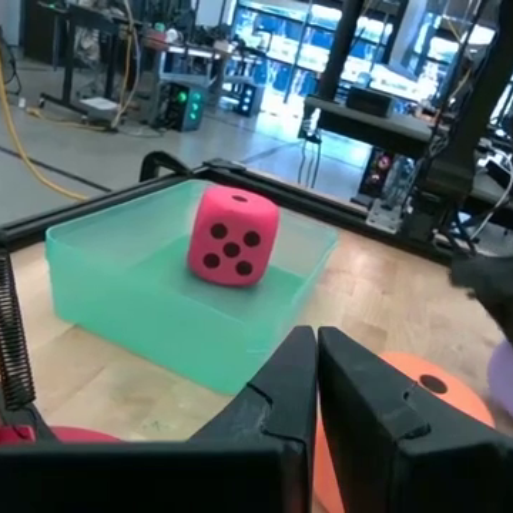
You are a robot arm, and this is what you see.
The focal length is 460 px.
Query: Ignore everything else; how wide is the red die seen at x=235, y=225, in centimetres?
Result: Probably around 7.8 centimetres.
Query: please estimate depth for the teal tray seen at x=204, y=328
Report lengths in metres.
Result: I'd estimate 0.313 metres.
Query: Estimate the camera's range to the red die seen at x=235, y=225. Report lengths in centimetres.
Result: The camera is 44.3 centimetres from the red die seen at x=235, y=225.
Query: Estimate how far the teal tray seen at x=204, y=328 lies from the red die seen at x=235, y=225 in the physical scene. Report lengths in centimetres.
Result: Looks like 15.2 centimetres.
